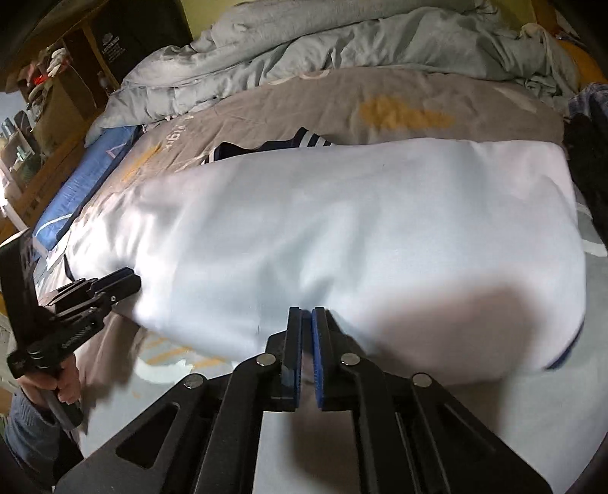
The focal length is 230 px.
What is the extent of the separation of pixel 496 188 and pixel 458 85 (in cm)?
37.9

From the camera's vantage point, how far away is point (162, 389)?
0.448ft

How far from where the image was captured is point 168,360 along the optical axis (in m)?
0.15

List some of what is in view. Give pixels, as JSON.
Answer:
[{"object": "blue mat", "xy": [84, 182]}]

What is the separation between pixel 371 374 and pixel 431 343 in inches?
1.89

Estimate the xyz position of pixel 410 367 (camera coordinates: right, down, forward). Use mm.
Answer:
(53, 56, 97)

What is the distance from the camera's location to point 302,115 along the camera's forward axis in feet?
1.06

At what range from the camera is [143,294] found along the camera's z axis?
17.8 cm

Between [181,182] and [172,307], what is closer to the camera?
[172,307]

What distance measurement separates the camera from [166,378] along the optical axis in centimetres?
14.1

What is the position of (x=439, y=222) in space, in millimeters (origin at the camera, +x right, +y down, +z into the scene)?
(75, -17, 111)

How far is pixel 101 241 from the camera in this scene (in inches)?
9.00

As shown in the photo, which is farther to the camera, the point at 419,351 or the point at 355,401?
the point at 419,351

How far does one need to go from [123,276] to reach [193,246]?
0.335ft

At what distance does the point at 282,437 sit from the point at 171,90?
0.87 m

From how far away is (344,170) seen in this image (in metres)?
0.16

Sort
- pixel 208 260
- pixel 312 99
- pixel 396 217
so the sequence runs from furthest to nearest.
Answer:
pixel 312 99 > pixel 208 260 > pixel 396 217

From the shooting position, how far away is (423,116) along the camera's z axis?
24.6 centimetres
